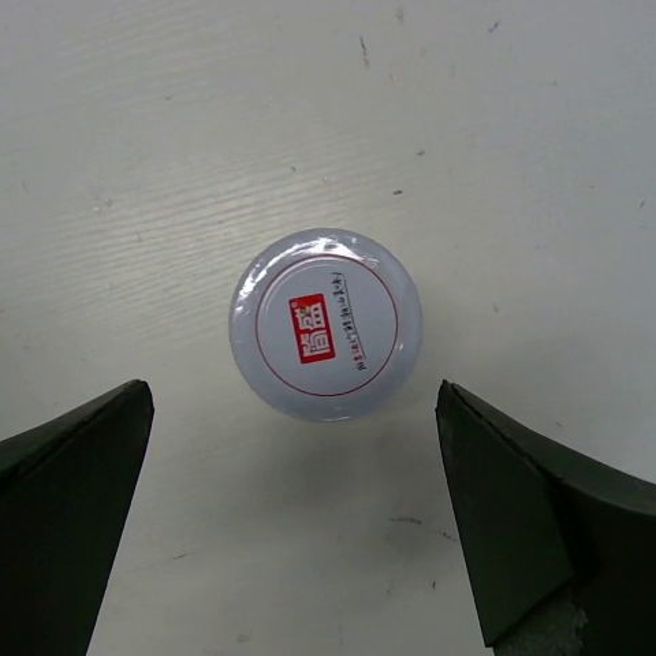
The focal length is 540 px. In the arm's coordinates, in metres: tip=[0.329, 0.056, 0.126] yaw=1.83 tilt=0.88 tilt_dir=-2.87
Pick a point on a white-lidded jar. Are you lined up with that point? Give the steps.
White-lidded jar: pixel (325, 310)
Where the gripper would land if it went straight down: (296, 389)
Offset right in the image ≈ 0.010 m
Offset up in the image ≈ 0.024 m
Image right, in the arm's axes = (cos(yaw), sin(yaw)) = (cos(1.83), sin(1.83)) = (-0.256, 0.967)
Image up, in the arm's axes = (-sin(yaw), cos(yaw)) = (-0.967, -0.256)
Move = offset right × image right + offset up × image up = 0.010 × (-0.256, 0.967) + 0.024 × (-0.967, -0.256) = (-0.026, 0.004) m
Target = tip + move = (0.329, 0.056) + (-0.026, 0.004) = (0.303, 0.060) m
Length of the move = √((-0.026)² + 0.004²) = 0.026 m
Lined up (within 0.02 m)? 0.026 ≥ 0.02, so no
